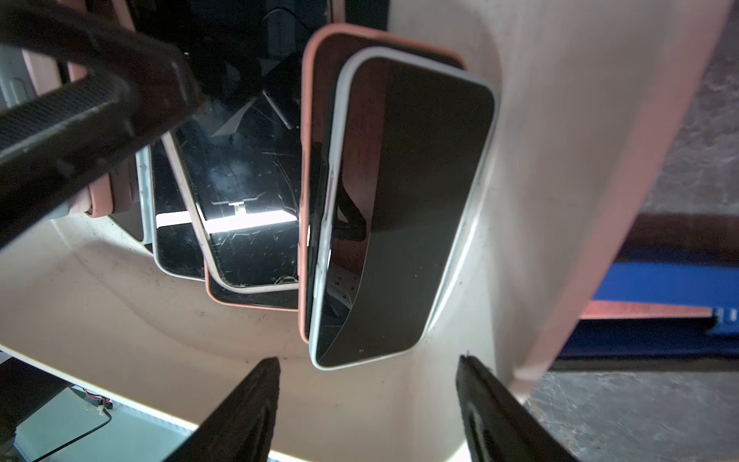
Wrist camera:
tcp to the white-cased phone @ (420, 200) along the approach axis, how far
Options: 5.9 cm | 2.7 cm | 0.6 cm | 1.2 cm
5.9 cm
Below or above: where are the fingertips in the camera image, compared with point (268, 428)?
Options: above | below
above
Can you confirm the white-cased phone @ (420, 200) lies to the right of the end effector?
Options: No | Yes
Yes
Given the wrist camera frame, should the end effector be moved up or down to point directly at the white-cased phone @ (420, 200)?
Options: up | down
up
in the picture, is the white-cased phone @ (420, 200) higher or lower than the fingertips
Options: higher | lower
higher
